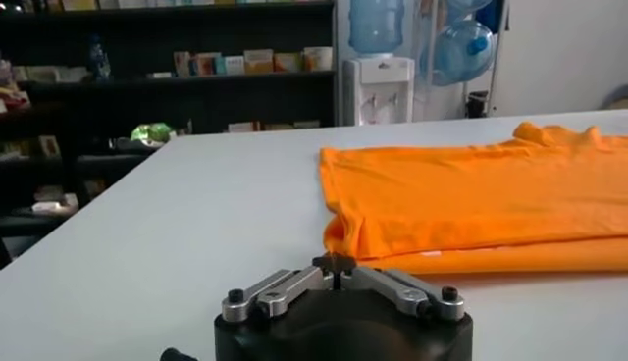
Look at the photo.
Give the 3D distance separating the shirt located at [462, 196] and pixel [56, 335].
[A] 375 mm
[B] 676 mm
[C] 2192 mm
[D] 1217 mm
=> A
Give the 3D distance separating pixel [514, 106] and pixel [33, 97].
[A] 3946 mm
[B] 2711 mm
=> B
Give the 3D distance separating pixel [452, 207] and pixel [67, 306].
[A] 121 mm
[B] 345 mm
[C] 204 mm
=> B
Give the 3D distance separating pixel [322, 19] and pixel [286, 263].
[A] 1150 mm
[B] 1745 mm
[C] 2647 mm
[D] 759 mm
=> B
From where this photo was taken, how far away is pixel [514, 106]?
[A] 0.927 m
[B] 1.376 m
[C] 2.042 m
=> C
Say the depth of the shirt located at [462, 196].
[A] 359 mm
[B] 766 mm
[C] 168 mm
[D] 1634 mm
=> A
